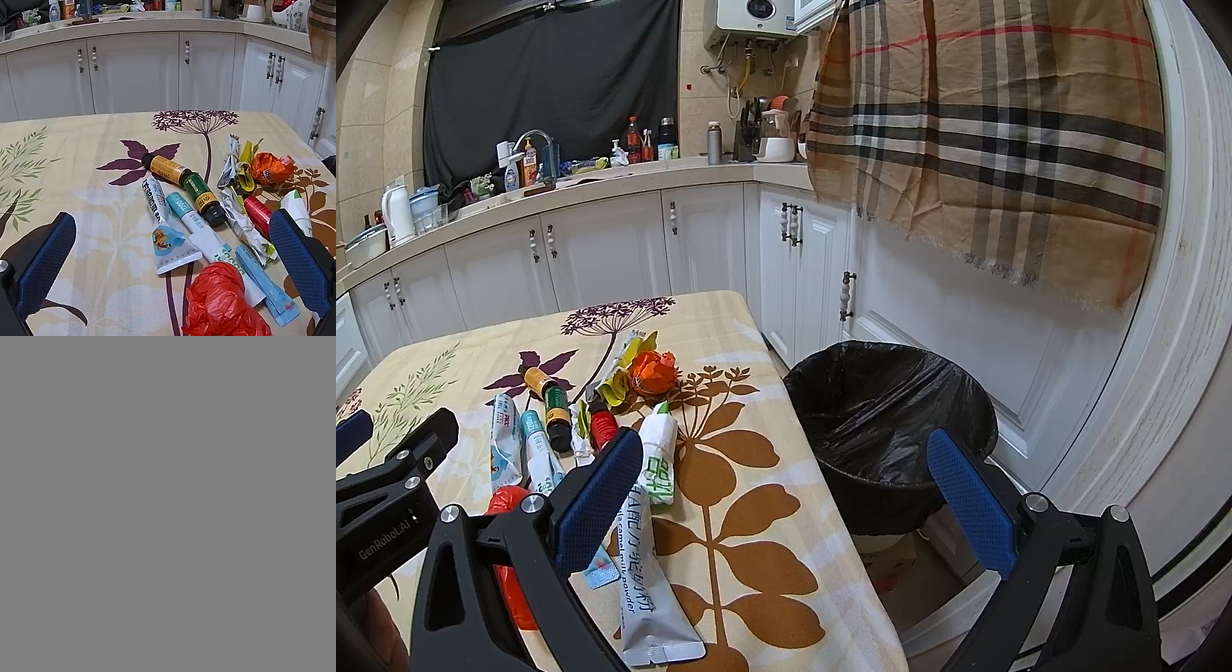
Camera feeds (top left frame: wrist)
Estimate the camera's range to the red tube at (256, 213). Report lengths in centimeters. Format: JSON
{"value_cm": 23.4}
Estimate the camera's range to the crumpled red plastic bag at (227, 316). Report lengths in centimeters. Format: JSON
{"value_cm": 13.2}
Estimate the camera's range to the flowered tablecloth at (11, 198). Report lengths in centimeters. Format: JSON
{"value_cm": 27.6}
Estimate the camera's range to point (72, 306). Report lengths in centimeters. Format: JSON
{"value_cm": 17.2}
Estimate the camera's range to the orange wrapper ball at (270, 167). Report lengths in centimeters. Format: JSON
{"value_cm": 27.6}
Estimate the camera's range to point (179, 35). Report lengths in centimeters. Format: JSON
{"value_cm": 100.9}
